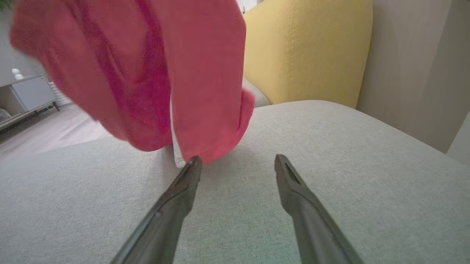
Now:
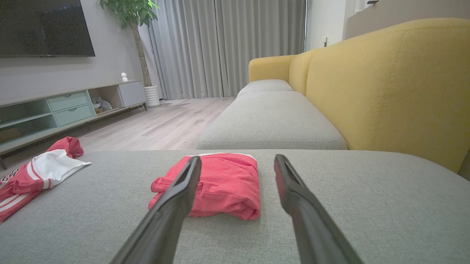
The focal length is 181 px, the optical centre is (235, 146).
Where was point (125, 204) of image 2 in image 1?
[37, 202]
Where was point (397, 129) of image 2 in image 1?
[305, 80]
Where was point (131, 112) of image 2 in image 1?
[39, 117]
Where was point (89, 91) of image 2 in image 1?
out of view
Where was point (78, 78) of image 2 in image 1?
out of view
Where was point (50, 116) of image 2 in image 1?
out of view
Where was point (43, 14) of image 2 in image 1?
out of view
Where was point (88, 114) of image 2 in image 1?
out of view
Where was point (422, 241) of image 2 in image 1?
[320, 156]
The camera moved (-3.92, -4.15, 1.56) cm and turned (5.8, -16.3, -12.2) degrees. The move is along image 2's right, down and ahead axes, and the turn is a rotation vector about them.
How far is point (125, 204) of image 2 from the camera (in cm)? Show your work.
In image 1: (37, 202)
Lens distortion: too large to triangulate
Depth ~ 30.7 cm
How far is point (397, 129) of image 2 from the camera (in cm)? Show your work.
In image 1: (305, 80)
Lens distortion: too large to triangulate
Depth ~ 50.5 cm
